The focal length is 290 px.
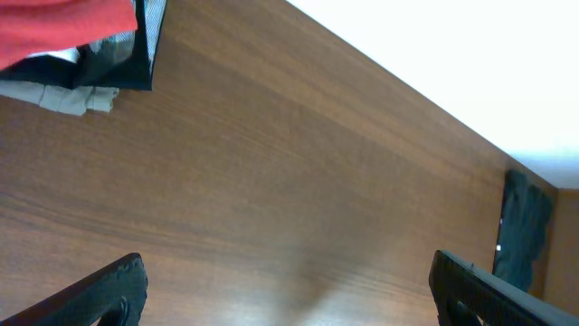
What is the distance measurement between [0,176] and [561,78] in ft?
2.58

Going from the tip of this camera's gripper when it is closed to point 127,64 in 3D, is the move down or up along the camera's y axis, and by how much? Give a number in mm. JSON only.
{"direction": "up", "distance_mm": 143}

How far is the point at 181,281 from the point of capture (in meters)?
0.40

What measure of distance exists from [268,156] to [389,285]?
36.6cm

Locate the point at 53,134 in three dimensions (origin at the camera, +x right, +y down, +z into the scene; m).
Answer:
(-0.274, -0.033, 0.335)

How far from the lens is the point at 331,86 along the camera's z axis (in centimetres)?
52.5

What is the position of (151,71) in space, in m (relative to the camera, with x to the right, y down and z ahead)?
(-0.168, -0.110, 0.352)

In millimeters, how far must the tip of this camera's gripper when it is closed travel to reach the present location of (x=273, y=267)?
392

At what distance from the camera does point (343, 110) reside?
537 mm

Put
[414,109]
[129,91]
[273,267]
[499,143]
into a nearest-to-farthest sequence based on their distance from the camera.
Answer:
[129,91]
[273,267]
[414,109]
[499,143]

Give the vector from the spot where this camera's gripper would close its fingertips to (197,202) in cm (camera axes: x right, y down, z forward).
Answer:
(-13.0, 2.1, 31.5)

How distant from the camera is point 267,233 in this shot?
0.46m

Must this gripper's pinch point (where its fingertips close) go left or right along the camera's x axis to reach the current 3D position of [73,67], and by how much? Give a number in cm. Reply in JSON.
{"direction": "left", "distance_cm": 22.5}

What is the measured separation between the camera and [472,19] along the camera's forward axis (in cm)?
41.2

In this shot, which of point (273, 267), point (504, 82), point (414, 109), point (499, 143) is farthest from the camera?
point (499, 143)

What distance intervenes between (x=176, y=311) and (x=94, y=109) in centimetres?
28.1

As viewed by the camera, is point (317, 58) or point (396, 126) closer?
point (317, 58)

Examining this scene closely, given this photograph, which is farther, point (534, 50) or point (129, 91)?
point (534, 50)

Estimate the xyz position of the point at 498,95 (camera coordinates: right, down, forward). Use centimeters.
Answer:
(40.6, -13.3, 56.7)

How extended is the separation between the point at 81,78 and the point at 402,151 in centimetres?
54.7

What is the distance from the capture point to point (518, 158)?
825 mm

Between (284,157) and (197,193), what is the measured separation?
0.482 ft

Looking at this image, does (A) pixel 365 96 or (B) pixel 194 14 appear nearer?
(B) pixel 194 14

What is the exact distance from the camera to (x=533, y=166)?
2.768 feet

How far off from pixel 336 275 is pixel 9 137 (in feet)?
1.63

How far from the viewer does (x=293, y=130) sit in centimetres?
48.7

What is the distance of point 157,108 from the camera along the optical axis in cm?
38.9
